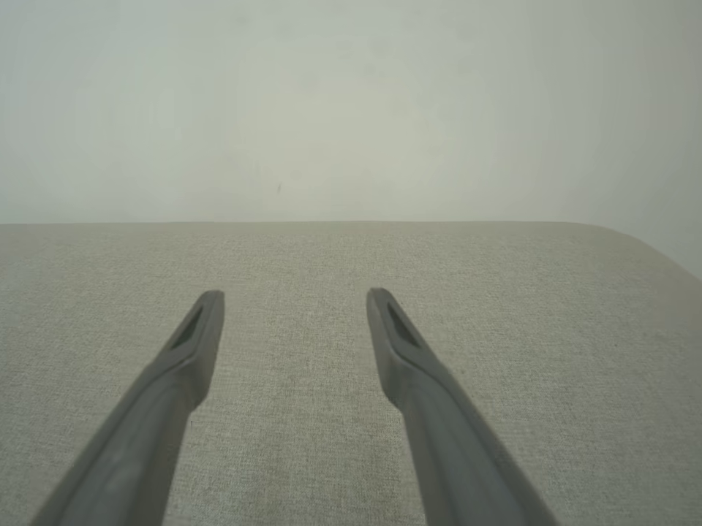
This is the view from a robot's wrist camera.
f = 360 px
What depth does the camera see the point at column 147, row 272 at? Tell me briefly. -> The point at column 147, row 272 sits 336 mm from the camera.
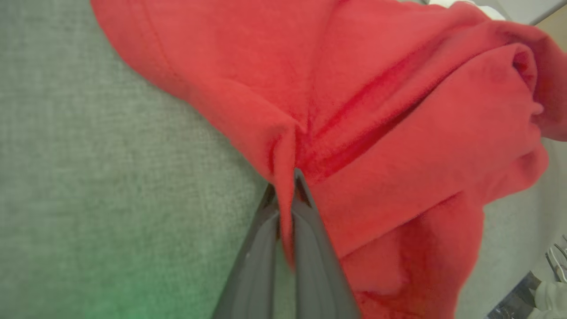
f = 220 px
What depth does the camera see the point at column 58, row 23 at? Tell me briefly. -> The point at column 58, row 23 sits 72 mm from the camera.
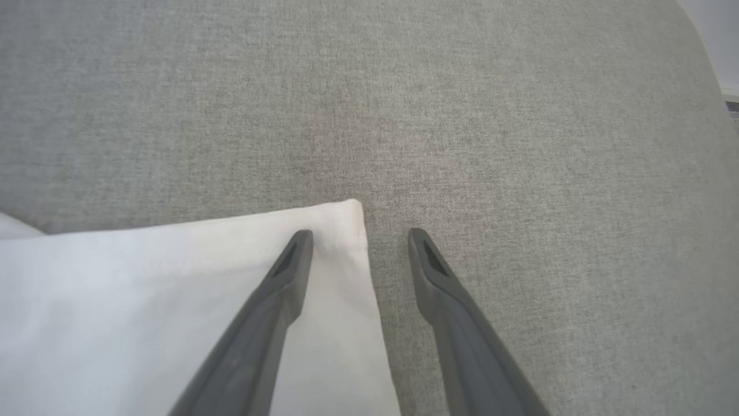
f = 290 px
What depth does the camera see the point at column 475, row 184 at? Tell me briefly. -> The point at column 475, row 184 sits 120 mm from the camera.
